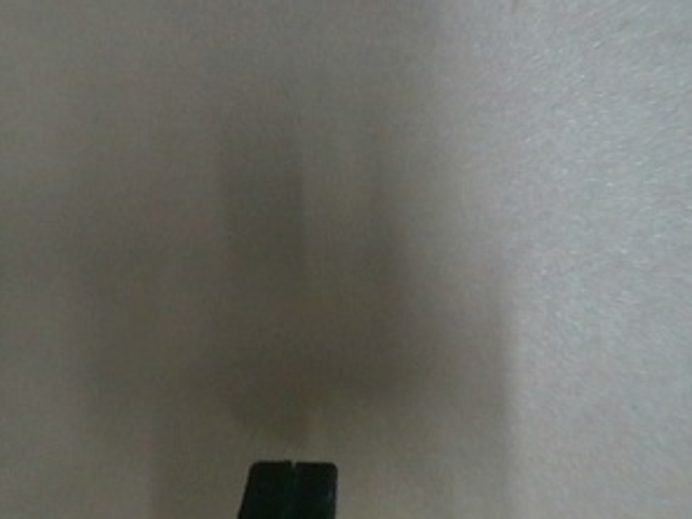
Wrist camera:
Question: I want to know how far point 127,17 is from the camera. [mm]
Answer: The camera is 174 mm from point 127,17.

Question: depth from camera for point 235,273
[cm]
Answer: Somewhere near 18.2 cm.

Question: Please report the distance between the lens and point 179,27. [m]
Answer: 0.173 m, roughly.

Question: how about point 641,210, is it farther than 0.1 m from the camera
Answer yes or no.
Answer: Yes

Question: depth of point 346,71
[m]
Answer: Roughly 0.173 m.

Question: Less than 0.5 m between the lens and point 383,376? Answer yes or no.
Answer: Yes

